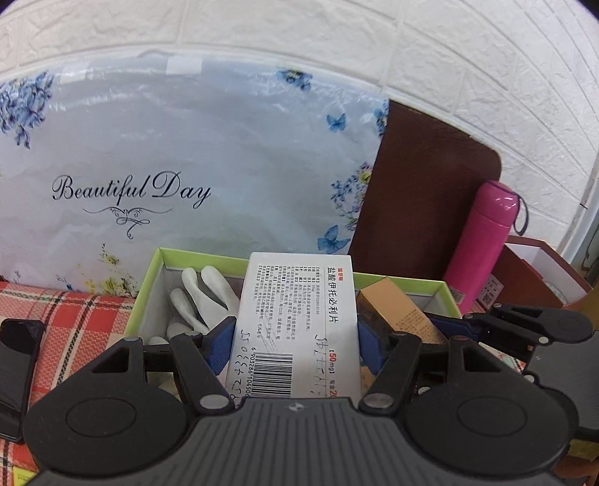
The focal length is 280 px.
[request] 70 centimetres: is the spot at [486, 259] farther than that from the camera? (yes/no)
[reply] no
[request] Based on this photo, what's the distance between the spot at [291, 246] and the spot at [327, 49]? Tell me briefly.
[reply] About 20.4 centimetres, straight-line.
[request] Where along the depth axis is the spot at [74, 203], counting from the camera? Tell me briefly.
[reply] About 21.0 centimetres.
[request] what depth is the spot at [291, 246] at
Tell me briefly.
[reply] Somewhere near 29.5 centimetres.
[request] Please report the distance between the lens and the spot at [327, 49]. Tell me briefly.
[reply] Roughly 20.5 centimetres from the viewpoint.
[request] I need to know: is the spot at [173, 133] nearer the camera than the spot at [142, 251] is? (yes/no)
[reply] yes
